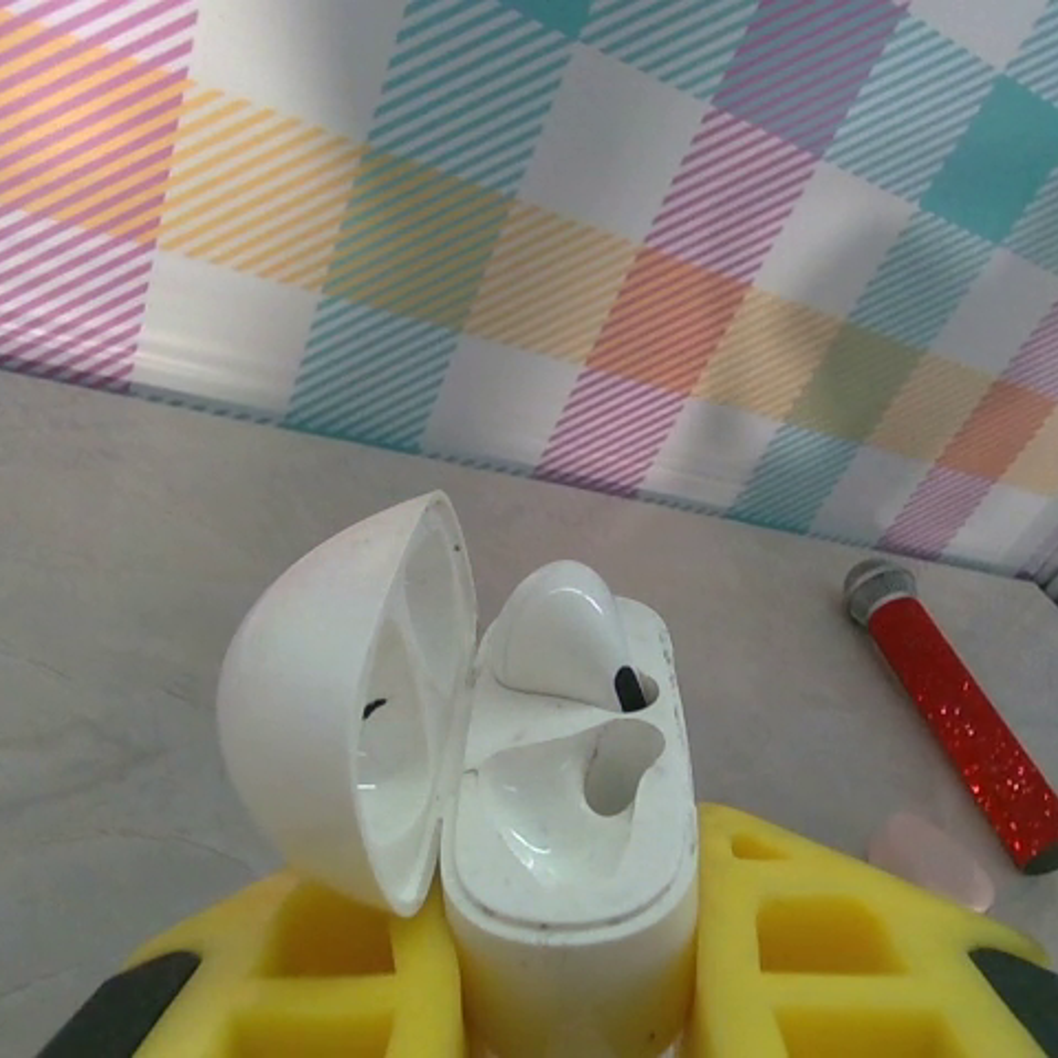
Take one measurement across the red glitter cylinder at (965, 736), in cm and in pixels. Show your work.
Real span ≈ 3.9 cm
Edge pixels: (946, 749), (1000, 714)
Span in the image = √((1000 - 946)² + (749 - 714)²) = 64 px
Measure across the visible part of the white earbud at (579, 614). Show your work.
Real span ≈ 1.3 cm
Edge pixels: (562, 697), (589, 570)
Span in the image = √((589 - 562)² + (697 - 570)²) = 130 px
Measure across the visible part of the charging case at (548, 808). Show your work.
Real span ≈ 4.3 cm
Edge pixels: (289, 572), (691, 939)
Span in the image = √((691 - 289)² + (939 - 572)²) = 544 px
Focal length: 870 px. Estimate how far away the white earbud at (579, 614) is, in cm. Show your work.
Distance = focal length × real span / span in the image = 870 × 1.3 / 130 = 8.7 cm
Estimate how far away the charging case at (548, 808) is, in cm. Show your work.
Distance = focal length × real span / span in the image = 870 × 4.3 / 544 = 6.9 cm
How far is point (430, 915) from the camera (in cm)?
6.6
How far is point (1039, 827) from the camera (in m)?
0.470
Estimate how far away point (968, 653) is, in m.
0.670
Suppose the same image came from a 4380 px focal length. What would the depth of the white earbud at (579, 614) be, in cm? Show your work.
Distance = focal length × real span / span in the image = 4380 × 1.3 / 130 = 43.8 cm
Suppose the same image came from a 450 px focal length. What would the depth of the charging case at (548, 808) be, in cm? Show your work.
Distance = focal length × real span / span in the image = 450 × 4.3 / 544 = 3.6 cm
